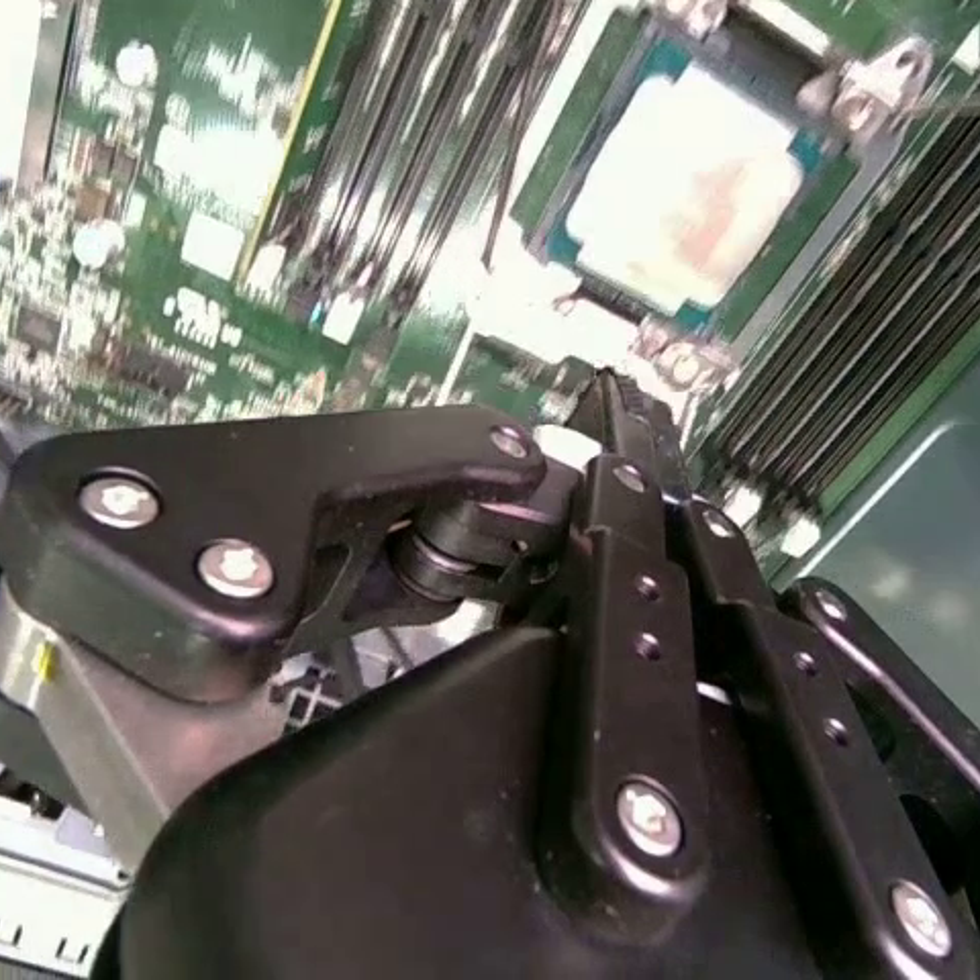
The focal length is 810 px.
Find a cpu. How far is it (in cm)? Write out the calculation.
Location: (695, 176)
Endpoints: (626, 289), (744, 98)
Span in pixels = √((744 − 626)² + (289 − 98)²) = 225 px
Real span ≈ 4.9 cm
Depth = focal length × real span ÷ span in pixels = 810 × 4.9 ÷ 225 = 17.6 cm
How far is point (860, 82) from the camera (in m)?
0.174
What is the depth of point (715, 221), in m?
0.187
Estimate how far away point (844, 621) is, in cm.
11.8
